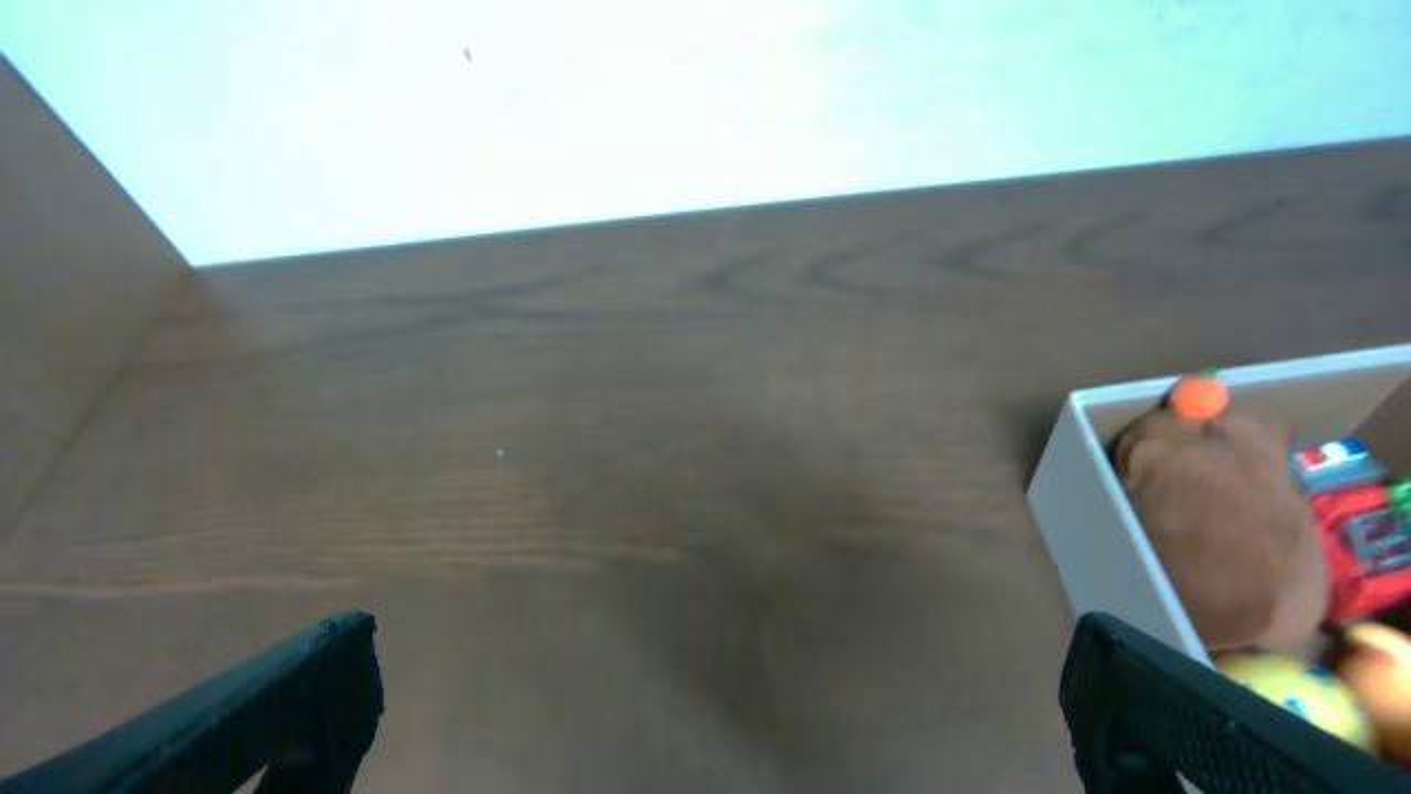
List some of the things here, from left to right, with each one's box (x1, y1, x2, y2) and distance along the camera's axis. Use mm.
1. white box: [1027, 344, 1411, 664]; 341 mm
2. brown plush toy: [1116, 408, 1327, 651]; 317 mm
3. orange toy: [1168, 371, 1230, 423]; 342 mm
4. yellow green ball: [1215, 653, 1376, 752]; 293 mm
5. red toy: [1307, 483, 1411, 622]; 343 mm

